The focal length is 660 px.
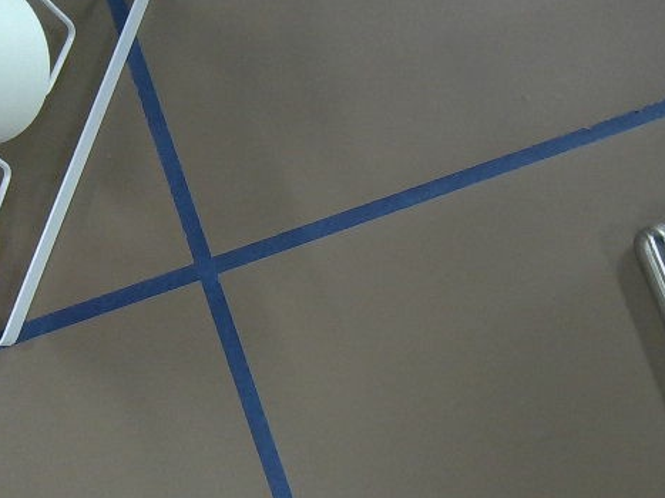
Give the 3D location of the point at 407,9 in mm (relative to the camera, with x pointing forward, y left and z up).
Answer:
(393, -45, 142)

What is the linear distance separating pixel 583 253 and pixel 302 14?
214 mm

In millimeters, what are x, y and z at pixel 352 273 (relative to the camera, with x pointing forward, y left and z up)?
(372, -11, -14)

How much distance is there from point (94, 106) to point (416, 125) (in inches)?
7.12

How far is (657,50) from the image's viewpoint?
386 mm

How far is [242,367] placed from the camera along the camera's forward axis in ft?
1.200

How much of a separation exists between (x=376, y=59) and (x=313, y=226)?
0.348ft

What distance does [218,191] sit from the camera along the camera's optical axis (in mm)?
380

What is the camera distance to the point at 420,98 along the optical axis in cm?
38.5

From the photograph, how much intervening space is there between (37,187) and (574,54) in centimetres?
31.8

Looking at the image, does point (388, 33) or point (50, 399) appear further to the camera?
point (388, 33)

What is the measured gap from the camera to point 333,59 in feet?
1.279

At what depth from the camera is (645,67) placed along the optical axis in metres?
0.385

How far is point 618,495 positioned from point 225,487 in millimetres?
214

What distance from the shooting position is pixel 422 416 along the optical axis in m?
0.359

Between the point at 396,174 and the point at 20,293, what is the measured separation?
215 millimetres

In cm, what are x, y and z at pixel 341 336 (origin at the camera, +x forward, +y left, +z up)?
(36.7, -0.5, -4.9)

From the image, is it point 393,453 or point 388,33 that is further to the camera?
point 388,33

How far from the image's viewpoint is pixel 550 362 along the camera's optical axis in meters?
0.362

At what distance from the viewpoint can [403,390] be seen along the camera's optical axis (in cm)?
36.1
